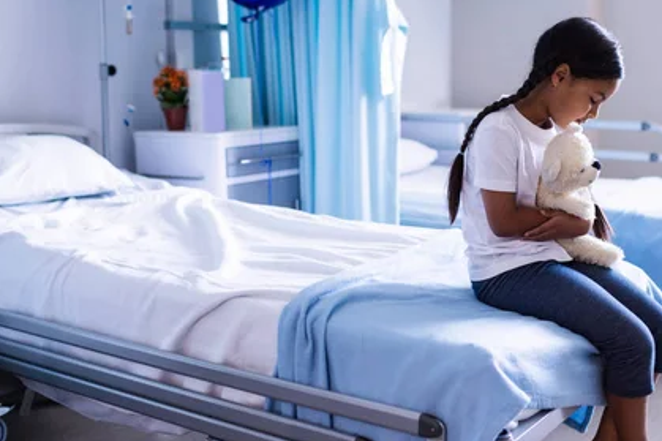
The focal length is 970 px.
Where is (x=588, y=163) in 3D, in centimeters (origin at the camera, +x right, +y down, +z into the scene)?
(51, -11, 191)

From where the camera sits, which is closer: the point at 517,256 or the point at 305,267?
the point at 517,256

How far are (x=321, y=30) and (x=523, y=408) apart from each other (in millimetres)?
2358

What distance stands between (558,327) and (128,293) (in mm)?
968

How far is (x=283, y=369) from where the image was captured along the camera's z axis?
189cm

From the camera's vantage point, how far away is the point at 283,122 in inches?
161

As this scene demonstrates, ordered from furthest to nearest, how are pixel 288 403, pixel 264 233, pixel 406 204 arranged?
pixel 406 204 → pixel 264 233 → pixel 288 403

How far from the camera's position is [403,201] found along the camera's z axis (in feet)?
13.0

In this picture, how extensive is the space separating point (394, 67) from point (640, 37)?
2008mm

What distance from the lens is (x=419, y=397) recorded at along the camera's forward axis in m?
1.72

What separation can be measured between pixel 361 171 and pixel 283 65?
63cm

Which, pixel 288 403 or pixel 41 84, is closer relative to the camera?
pixel 288 403

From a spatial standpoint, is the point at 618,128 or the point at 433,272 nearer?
the point at 433,272

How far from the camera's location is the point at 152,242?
266cm

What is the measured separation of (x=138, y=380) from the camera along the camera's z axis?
2103 mm

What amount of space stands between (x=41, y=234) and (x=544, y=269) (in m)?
1.40

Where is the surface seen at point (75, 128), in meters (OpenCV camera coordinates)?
(-0.92, -0.33, 3.57)

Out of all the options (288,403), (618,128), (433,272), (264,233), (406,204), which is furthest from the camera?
(618,128)

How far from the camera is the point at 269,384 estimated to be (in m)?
1.87

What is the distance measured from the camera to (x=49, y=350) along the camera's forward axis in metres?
2.34

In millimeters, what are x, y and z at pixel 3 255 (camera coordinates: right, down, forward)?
(-846, 91, 2558)

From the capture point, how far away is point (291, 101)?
4.06 meters

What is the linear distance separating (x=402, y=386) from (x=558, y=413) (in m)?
0.35
